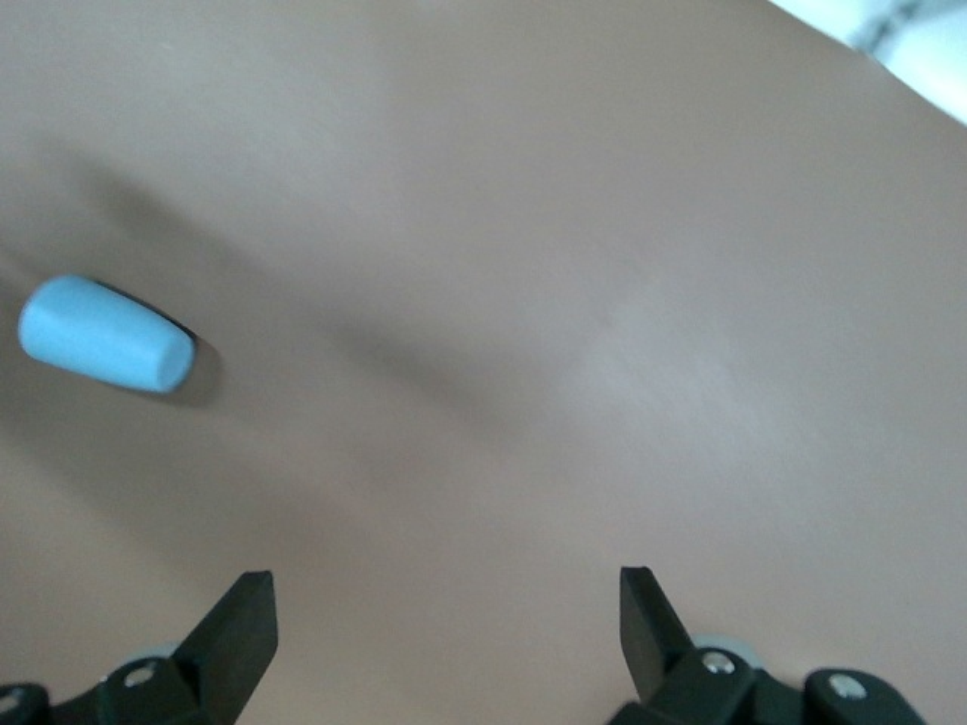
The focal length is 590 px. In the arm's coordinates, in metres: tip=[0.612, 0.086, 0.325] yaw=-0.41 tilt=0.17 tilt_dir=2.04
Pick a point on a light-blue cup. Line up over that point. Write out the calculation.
Light-blue cup: pixel (82, 328)
Going straight down, the gripper lands at: (521, 432)
Error right in the image ≈ -0.342 m
Error up in the image ≈ 0.090 m
Image right, in the arm's axes = (cos(yaw), sin(yaw)) = (cos(-0.41), sin(-0.41)) = (0.917, -0.399)
Image up, in the arm's axes = (-sin(yaw), cos(yaw)) = (0.399, 0.917)
Move = error right × image right + error up × image up = -0.342 × (0.917, -0.399) + 0.090 × (0.399, 0.917) = (-0.278, 0.219) m
New position = tip + move = (0.612, 0.086) + (-0.278, 0.219) = (0.334, 0.305) m
Distance to move = √((-0.278)² + 0.219²) = 0.354 m
Lined up already (within 0.02 m)? 0.354 ≥ 0.02, so no
